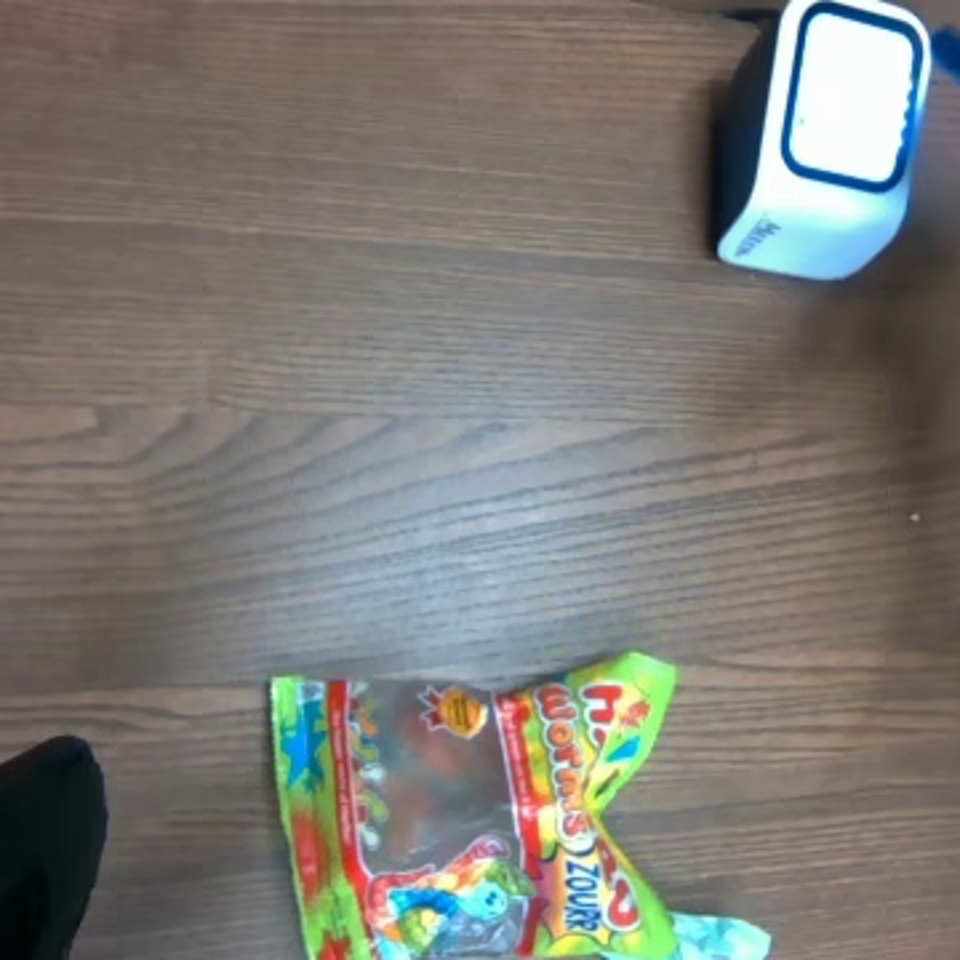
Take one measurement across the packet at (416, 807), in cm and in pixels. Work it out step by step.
Real span ≈ 14.1 cm
Edges: (282, 809), (607, 805)
Apparent span = √((607 - 282)² + (809 - 805)²) = 325 px
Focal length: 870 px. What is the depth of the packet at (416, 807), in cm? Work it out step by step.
Distance from the camera = focal length × real span / apparent span = 870 × 14.1 / 325 = 37.7 cm
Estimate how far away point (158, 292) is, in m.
0.40
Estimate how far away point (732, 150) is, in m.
0.47
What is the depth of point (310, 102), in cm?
43.7
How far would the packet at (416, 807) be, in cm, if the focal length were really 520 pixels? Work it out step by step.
Distance from the camera = focal length × real span / apparent span = 520 × 14.1 / 325 = 22.6 cm
